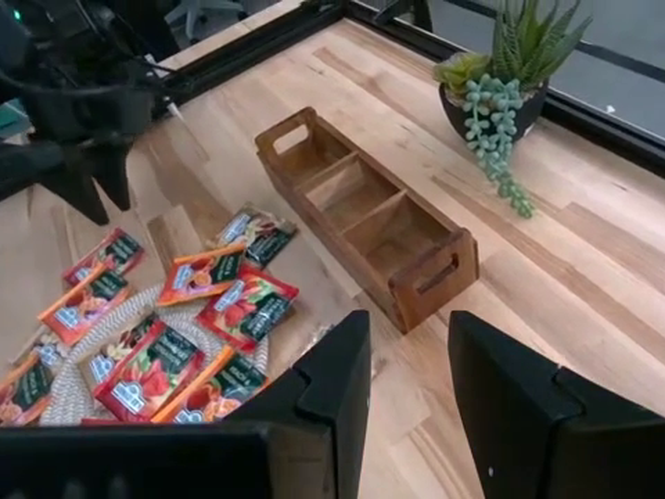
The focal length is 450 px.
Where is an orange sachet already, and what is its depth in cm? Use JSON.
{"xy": [204, 272], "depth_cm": 41.7}
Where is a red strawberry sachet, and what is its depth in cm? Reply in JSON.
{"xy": [241, 316], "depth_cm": 37.3}
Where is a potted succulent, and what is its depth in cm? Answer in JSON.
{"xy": [493, 85], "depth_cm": 38.7}
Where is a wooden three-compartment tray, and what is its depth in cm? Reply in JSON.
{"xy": [416, 233], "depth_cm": 38.8}
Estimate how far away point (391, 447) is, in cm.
29.7
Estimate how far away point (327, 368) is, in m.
0.074
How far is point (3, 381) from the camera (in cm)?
39.9
